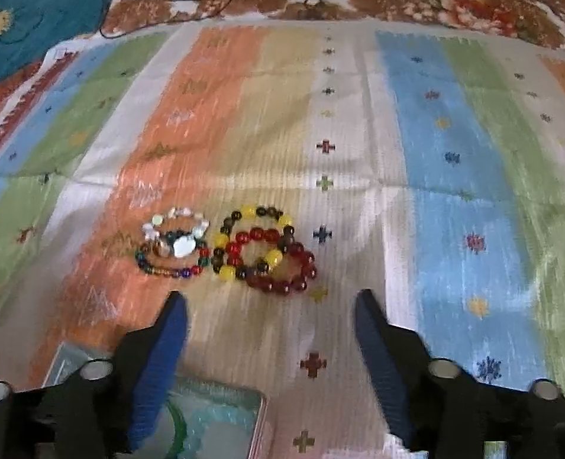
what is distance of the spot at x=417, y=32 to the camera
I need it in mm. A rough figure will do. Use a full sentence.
In this image, the depth of the spot at x=417, y=32 is roughly 567 millimetres.
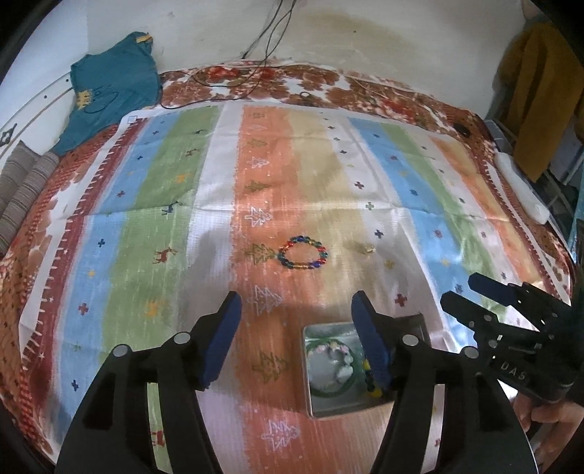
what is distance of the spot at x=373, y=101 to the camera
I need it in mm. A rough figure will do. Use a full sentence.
In this image, the depth of the spot at x=373, y=101 is roughly 696 millimetres.
